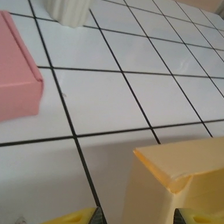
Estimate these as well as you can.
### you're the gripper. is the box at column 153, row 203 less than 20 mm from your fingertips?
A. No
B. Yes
A

